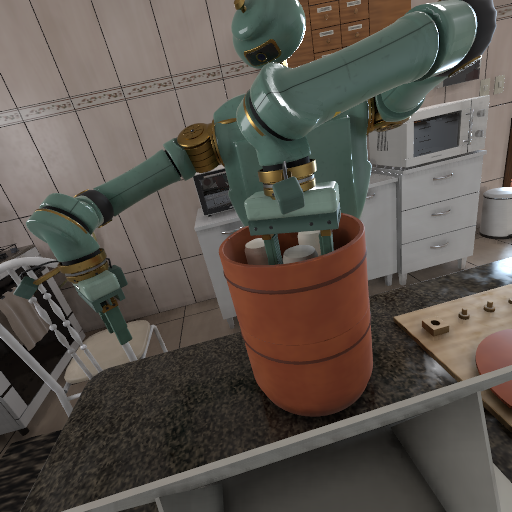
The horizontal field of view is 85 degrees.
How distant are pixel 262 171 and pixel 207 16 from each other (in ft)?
6.405

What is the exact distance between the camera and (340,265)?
33.6 centimetres

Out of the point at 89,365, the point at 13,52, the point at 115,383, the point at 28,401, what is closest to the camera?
the point at 115,383

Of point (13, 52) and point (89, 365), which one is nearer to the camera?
point (89, 365)

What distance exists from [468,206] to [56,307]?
2.278 meters

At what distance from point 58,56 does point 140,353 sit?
1.800m

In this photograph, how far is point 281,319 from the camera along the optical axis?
0.358m

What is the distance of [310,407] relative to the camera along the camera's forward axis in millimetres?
416

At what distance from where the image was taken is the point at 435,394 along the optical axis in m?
0.162

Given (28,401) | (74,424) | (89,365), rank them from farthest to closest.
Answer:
1. (28,401)
2. (89,365)
3. (74,424)

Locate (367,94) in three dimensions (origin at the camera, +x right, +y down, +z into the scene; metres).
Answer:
(0.127, -0.184, 0.316)

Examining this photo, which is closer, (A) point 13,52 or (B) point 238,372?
(B) point 238,372

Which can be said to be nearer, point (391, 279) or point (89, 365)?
point (89, 365)

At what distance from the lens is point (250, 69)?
182.5cm

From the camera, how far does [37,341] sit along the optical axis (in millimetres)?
1559

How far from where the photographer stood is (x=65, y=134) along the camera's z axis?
5.896 ft

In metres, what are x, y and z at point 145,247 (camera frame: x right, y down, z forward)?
(-0.852, -0.066, 2.143)

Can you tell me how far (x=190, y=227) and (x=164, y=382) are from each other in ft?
5.464

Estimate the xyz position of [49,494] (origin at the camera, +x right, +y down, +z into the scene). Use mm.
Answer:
(-311, 359, 419)

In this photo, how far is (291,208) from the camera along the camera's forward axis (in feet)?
0.860

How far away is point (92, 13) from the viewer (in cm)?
160.4

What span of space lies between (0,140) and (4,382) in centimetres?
145.4

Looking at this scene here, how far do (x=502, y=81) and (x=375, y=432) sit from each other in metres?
2.863
